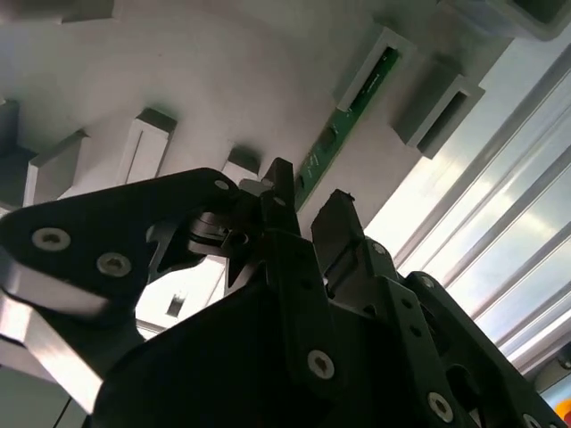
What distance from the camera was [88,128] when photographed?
17.8 centimetres

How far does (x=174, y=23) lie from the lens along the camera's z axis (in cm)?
15.1

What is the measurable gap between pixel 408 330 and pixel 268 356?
35 millimetres

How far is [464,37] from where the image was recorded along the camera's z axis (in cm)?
15.4

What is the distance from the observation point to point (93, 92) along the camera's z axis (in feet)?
0.550

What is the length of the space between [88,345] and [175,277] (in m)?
0.185

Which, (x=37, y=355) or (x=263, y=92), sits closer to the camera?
(x=37, y=355)

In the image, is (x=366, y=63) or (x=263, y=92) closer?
(x=366, y=63)

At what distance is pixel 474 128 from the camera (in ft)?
0.599

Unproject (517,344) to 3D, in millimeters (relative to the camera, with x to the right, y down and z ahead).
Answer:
(183, 105, 275)

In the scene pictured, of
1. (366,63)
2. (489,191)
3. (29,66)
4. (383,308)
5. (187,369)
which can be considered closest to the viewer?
(187,369)

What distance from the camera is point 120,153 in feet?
0.605

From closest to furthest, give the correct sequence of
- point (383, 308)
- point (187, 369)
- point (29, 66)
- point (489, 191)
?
point (187, 369) < point (383, 308) < point (29, 66) < point (489, 191)

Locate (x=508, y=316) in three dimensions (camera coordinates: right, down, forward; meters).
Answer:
(0.166, 0.078, 0.258)

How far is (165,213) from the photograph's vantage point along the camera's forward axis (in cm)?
9.0

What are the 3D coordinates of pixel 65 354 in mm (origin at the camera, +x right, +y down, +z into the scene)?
(-40, 26, 63)

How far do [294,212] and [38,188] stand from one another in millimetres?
119

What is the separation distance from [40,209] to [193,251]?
42 millimetres

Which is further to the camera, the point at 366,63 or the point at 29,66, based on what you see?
the point at 29,66

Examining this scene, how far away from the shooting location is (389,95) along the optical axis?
167mm

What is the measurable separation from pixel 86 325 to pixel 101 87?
0.137 m

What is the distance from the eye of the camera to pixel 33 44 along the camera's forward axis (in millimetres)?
157

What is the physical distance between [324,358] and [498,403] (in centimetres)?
5.0
